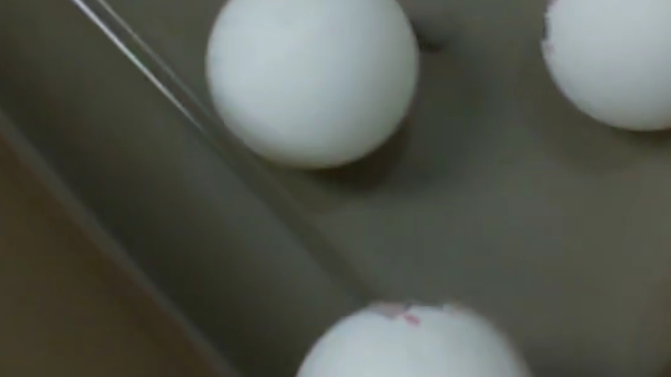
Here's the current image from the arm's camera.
Point (476,106) closer than 30 centimetres to the lens?
Yep.

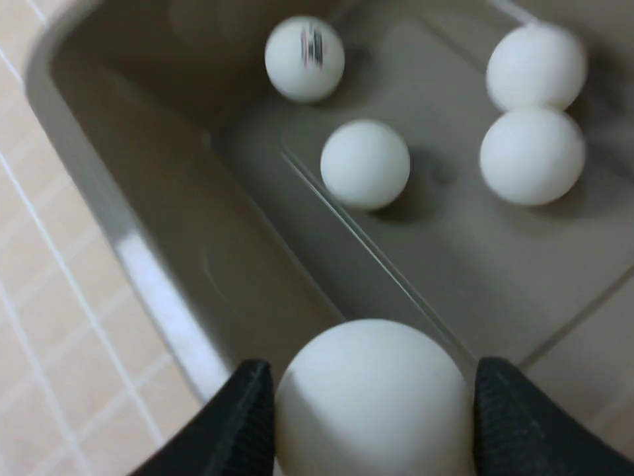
Point (40,352) closer than 59 centimetres to the lens?
Yep.

